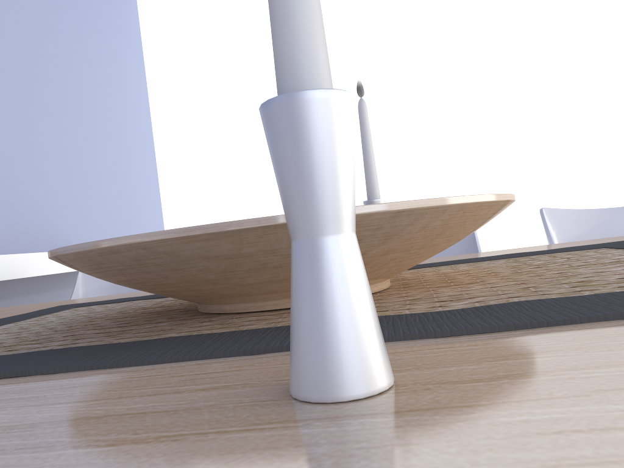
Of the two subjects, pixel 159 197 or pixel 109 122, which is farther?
pixel 159 197

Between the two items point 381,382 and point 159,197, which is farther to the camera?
point 159,197

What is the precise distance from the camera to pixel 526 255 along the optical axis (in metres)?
0.79

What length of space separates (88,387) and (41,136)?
2254 millimetres

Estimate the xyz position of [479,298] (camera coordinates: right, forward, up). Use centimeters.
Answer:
(13, 43, -5)

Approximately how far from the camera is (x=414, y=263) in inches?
20.7

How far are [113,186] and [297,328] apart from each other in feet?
9.11

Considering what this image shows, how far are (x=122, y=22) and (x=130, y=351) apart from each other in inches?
126

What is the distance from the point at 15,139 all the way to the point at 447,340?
221cm

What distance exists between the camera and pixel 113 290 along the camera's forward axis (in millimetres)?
1455

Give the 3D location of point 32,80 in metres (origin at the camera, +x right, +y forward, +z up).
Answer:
(-1.16, 2.24, 0.64)

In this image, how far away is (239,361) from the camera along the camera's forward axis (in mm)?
313

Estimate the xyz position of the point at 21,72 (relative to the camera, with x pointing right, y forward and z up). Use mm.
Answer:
(-1170, 2172, 648)

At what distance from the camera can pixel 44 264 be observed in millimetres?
1454

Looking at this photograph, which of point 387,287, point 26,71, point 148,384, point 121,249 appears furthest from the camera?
point 26,71

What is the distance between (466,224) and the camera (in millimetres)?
470

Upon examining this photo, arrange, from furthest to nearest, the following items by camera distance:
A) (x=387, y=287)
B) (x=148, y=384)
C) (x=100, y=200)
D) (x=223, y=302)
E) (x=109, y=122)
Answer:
(x=109, y=122)
(x=100, y=200)
(x=387, y=287)
(x=223, y=302)
(x=148, y=384)

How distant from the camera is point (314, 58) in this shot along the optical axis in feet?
0.73

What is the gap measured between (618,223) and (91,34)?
2570mm

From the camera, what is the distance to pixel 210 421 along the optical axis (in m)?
0.21

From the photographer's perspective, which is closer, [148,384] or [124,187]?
[148,384]

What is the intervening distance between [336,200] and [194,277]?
251 millimetres

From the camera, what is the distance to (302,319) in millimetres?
219
